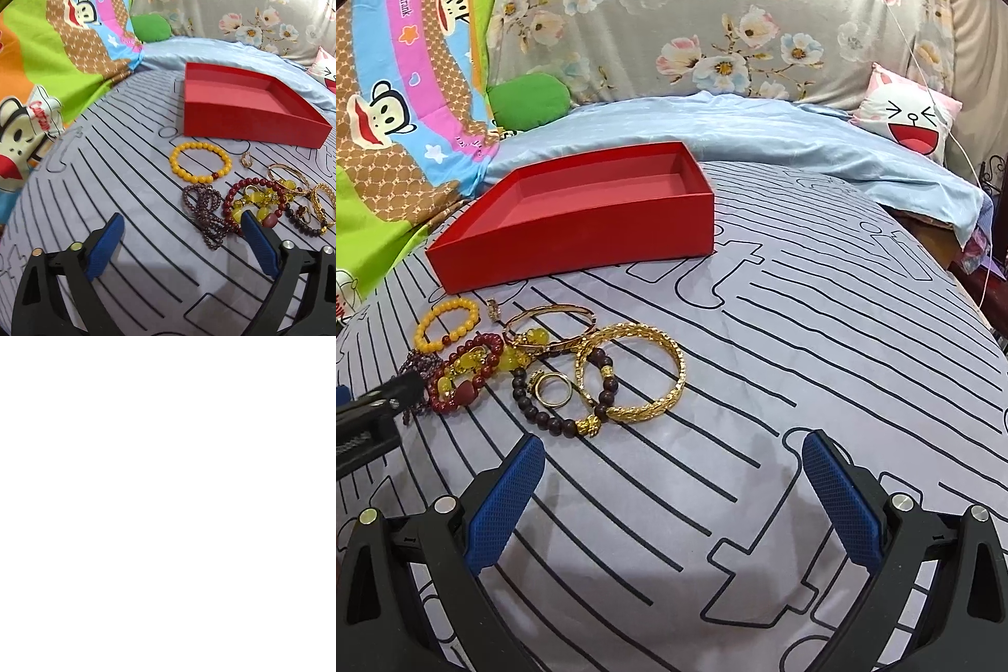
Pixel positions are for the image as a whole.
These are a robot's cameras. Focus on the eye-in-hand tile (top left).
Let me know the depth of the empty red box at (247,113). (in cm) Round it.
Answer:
roughly 16 cm
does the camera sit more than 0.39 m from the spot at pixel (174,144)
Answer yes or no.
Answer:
no
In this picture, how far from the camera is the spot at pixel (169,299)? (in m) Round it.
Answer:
roughly 0.09 m
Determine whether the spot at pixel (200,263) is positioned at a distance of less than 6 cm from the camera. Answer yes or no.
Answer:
no
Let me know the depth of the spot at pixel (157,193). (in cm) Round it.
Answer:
roughly 15 cm
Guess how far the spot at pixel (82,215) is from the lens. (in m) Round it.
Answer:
roughly 0.13 m
